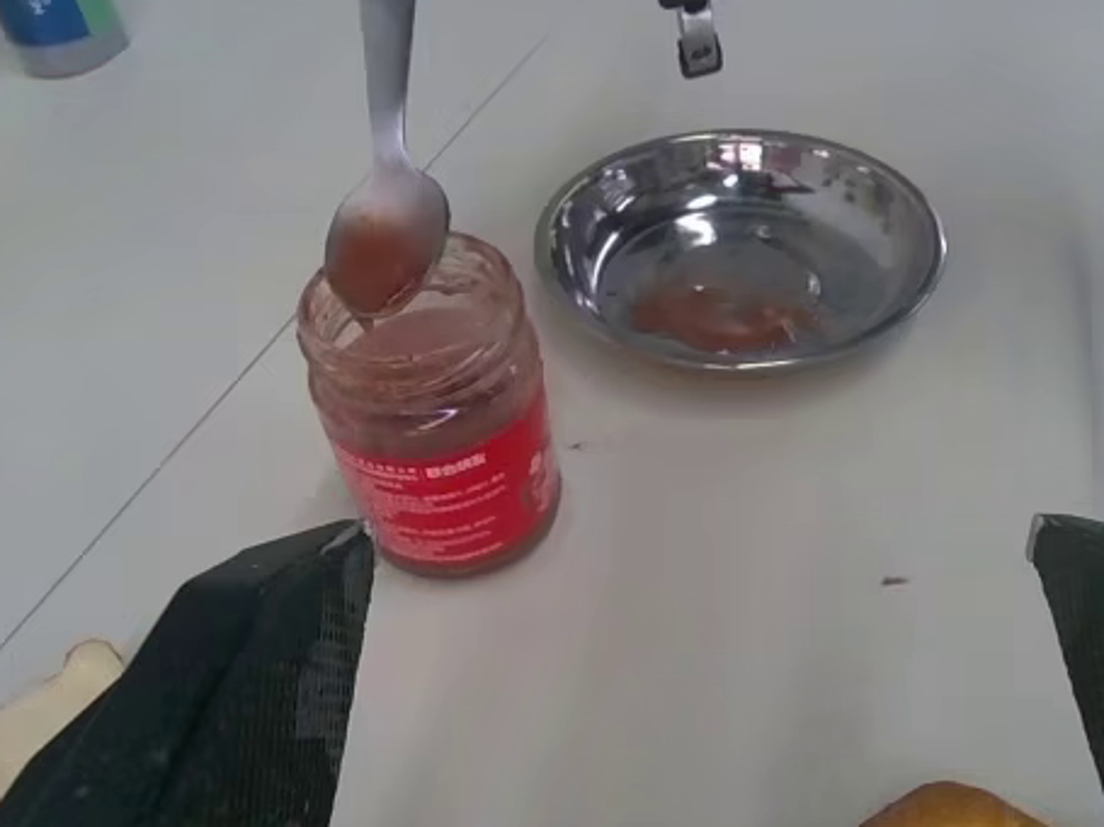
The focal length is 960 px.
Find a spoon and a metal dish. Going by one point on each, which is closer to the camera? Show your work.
Spoon: pixel (387, 238), depth ≈ 21.8 cm
Metal dish: pixel (797, 238), depth ≈ 35.0 cm
Compare the depths: 21.8 < 35.0
Answer: spoon
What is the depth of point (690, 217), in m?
0.361
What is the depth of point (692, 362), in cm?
28.8
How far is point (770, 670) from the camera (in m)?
0.236
